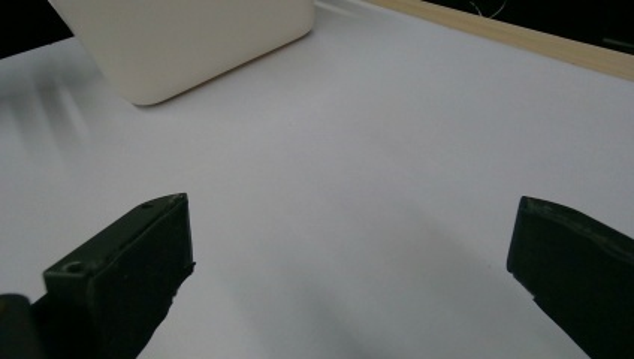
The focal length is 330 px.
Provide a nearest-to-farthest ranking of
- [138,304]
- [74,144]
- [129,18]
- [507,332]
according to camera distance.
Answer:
[138,304], [507,332], [129,18], [74,144]

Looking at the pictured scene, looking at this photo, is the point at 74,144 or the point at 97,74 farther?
the point at 97,74

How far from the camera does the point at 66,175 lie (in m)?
0.28

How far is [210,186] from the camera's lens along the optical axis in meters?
0.25

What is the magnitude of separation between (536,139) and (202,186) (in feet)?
0.84

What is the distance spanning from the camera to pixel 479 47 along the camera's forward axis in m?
0.35

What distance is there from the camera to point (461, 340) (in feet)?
0.51

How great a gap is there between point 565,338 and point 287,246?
0.490ft

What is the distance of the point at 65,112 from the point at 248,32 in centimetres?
21.5

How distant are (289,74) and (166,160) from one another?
0.16m

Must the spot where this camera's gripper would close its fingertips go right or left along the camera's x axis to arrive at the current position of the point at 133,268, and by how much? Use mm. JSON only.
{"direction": "left", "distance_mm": 46}

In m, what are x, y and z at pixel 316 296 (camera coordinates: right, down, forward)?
(0.000, 0.065, 0.181)

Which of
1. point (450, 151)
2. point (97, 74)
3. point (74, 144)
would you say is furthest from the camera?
point (97, 74)

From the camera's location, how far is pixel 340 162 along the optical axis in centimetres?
24.9

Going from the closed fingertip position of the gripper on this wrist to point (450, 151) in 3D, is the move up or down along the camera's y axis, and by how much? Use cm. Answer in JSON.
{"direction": "up", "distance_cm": 2.7}

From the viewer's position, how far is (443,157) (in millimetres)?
239

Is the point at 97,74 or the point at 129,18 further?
the point at 97,74

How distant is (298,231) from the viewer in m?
0.21

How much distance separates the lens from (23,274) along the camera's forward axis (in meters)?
0.21

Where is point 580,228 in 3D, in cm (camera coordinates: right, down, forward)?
(5.1, 0.9, 6.2)

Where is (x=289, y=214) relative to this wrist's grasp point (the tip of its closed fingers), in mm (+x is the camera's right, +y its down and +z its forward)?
(-27, 17, 109)

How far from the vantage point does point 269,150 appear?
26.9cm

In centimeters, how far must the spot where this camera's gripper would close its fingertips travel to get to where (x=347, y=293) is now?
8.9

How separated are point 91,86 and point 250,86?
198 millimetres

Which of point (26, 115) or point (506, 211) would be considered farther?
point (26, 115)

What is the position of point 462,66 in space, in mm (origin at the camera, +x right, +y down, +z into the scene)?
(147, -113, 325)
